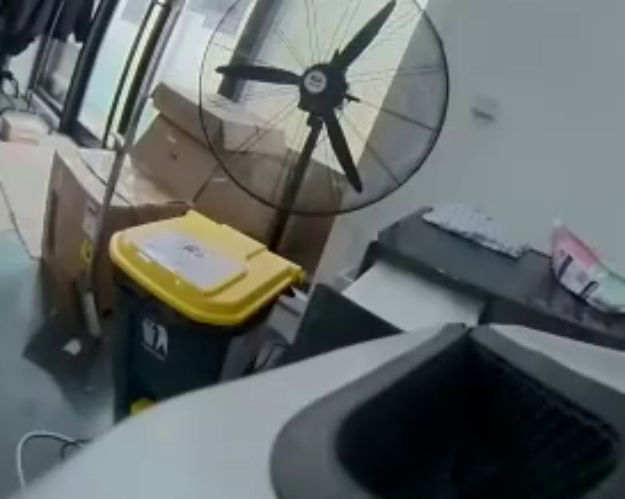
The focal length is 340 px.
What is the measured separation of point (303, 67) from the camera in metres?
1.000

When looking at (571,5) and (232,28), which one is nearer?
(571,5)

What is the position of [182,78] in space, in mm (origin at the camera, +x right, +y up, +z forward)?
(-875, 991, 2114)

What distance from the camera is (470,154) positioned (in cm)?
110.2

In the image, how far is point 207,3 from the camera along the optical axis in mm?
1952

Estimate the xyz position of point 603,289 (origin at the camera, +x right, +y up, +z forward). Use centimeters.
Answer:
(48.7, -10.1, 46.9)

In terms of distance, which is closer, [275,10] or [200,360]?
[200,360]

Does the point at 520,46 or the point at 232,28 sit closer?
the point at 520,46

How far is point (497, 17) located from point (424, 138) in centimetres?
60.4

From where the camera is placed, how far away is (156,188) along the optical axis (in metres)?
1.406

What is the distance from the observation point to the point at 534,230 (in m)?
1.045

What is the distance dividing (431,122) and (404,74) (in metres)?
0.187

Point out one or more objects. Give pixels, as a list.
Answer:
- machine (525, 282)

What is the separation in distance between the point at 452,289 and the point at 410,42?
2.741ft

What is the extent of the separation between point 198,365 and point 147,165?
0.953m

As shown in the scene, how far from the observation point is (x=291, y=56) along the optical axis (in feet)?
3.215

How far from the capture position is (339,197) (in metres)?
1.095

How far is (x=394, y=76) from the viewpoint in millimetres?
979
